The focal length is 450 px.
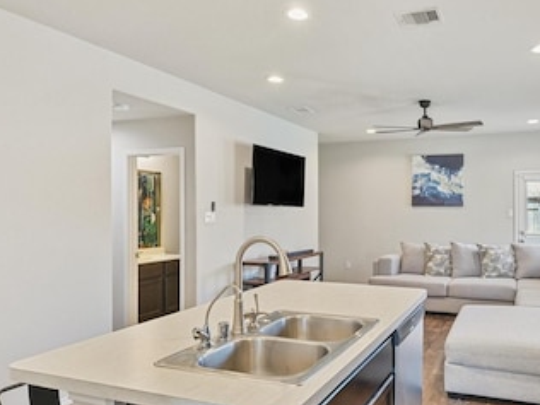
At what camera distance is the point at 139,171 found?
6015 mm

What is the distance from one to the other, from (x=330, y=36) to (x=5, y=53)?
6.65 feet

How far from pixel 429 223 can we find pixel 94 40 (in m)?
5.50

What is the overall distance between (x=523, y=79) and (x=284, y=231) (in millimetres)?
3555

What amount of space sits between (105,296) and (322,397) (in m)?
2.82

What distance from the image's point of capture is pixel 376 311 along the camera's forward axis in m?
2.07

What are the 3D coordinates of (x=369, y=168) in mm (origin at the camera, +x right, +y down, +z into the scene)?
(1803, -599, 7716)

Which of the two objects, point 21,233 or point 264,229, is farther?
point 264,229

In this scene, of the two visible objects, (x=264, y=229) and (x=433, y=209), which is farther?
(x=433, y=209)

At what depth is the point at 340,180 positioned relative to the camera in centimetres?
802

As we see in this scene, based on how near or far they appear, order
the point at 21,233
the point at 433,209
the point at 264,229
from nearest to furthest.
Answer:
the point at 21,233 < the point at 264,229 < the point at 433,209

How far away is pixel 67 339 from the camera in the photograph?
348 cm

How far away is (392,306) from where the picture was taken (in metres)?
2.16

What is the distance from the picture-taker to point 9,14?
10.5 ft

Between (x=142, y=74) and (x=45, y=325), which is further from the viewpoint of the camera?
(x=142, y=74)

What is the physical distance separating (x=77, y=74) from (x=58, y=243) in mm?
1206

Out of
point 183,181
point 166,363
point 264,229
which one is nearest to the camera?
point 166,363

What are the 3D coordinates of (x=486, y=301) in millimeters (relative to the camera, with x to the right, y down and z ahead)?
(2764, 1268, 5270)

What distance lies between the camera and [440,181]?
708 centimetres

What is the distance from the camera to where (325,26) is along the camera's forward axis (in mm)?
3009

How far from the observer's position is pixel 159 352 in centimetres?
164

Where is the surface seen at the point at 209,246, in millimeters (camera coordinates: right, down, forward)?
(-562, 461, 4837)

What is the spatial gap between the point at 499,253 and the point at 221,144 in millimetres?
3969
